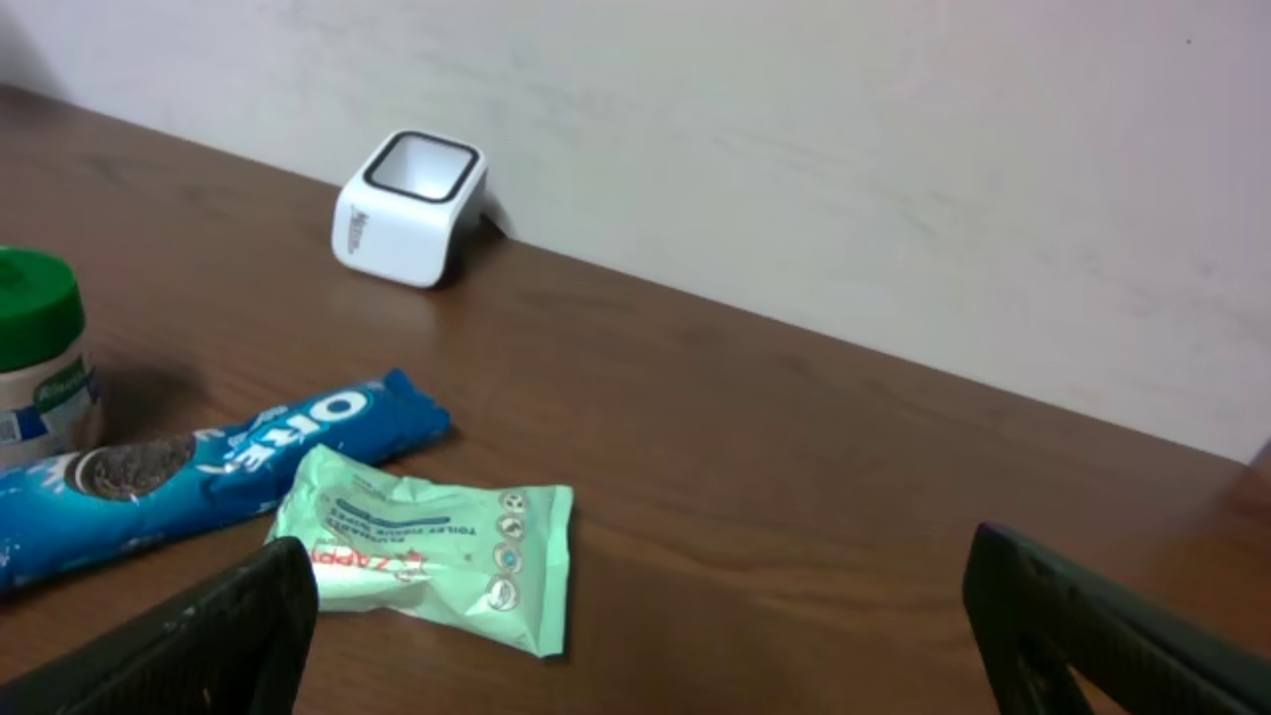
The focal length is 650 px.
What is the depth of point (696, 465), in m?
0.398
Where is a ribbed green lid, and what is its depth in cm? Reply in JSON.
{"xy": [42, 308], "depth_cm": 24.5}
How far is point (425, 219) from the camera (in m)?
0.473
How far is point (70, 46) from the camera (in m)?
0.614
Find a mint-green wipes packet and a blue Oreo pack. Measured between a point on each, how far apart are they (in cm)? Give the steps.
Mint-green wipes packet: at (439, 553), depth: about 25.8 cm
Blue Oreo pack: at (112, 499), depth: about 24.6 cm
Offset across the image: about 12.6 cm
Depth offset = 25.8 - 24.6 = 1.2 cm
Total distance = sqrt(offset across the image^2 + depth offset^2) = sqrt(12.6^2 + 1.2^2) = 12.7 cm
